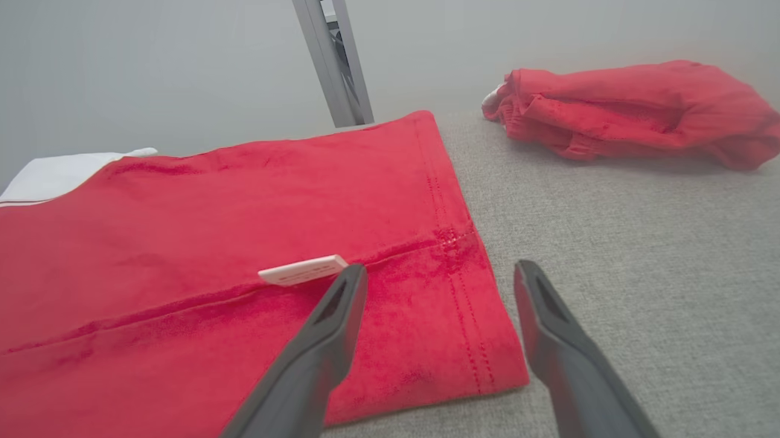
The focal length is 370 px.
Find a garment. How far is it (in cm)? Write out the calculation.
Pixel: (665, 109)
Endpoints: (632, 155), (637, 65)
Size in the image = √((637 - 632)² + (155 - 65)²) = 90 px
Real size ≈ 5.0 cm
Distance from the camera = focal length · real size / size in the image = 370 · 5.0 / 90 = 20.6 cm
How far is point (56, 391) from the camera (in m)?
0.14
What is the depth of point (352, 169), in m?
0.25
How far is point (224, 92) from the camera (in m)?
0.60
